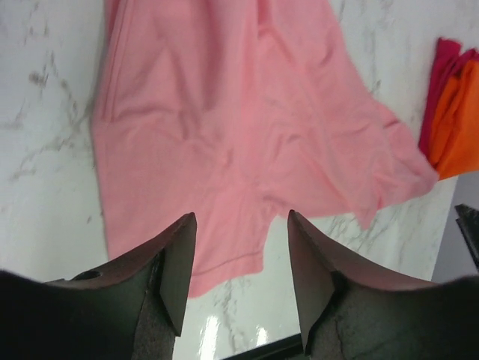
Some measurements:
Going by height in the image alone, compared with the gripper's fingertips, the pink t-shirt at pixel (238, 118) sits higher.
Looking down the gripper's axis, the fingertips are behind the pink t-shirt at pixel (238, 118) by 0.162 m.
